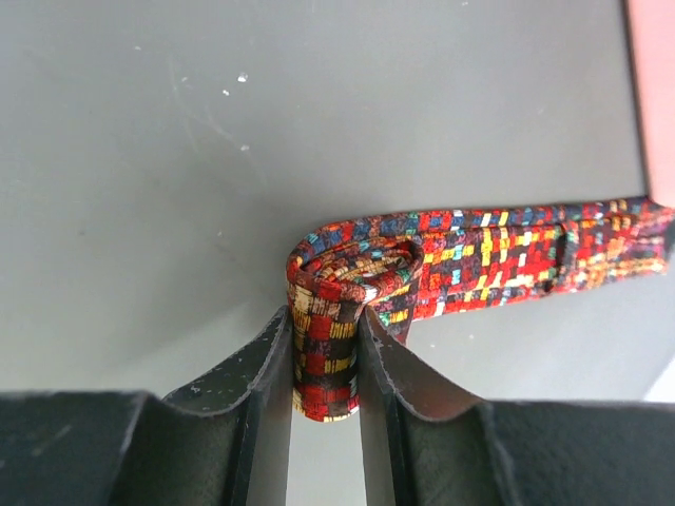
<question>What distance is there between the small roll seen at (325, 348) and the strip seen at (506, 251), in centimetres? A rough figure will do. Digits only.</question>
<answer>14</answer>
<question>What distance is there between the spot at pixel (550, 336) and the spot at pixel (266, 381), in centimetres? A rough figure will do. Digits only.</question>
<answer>30</answer>
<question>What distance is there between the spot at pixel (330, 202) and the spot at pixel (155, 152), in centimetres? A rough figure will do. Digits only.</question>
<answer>7</answer>
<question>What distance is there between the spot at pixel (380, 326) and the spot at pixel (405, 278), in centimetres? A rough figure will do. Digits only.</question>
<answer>4</answer>
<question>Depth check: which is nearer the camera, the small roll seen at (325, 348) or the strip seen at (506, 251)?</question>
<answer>small roll</answer>
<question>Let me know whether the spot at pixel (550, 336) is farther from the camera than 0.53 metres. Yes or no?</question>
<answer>no</answer>
